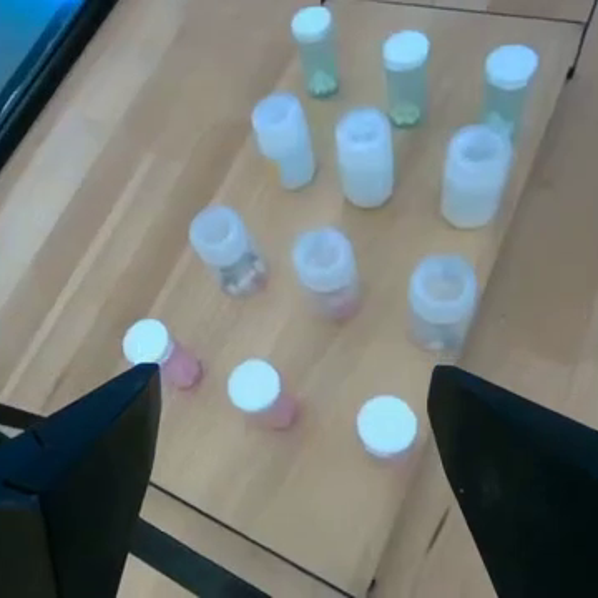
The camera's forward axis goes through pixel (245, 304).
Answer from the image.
(1) Quick one: the pink bottle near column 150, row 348 relative to the gripper fingertips, in mm, axes x right, y down, z forward?
Solution: (-62, 5, 182)
